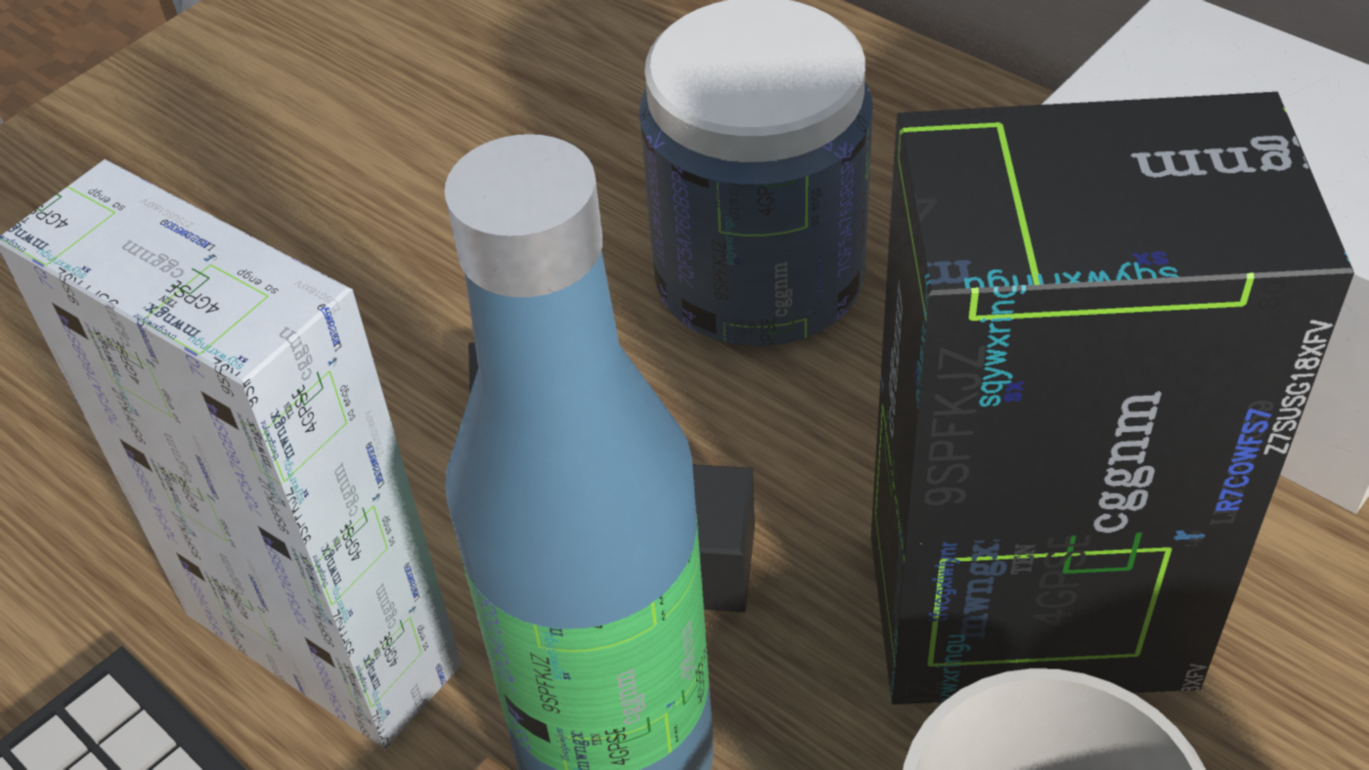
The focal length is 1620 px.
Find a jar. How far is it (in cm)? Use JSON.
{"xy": [757, 169], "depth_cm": 53.4}
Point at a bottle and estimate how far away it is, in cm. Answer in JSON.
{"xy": [571, 484], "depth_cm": 36.0}
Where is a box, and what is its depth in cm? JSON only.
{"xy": [243, 440], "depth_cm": 39.3}
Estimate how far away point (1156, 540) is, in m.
0.437
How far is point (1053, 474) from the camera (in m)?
0.414
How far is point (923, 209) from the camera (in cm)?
38.1
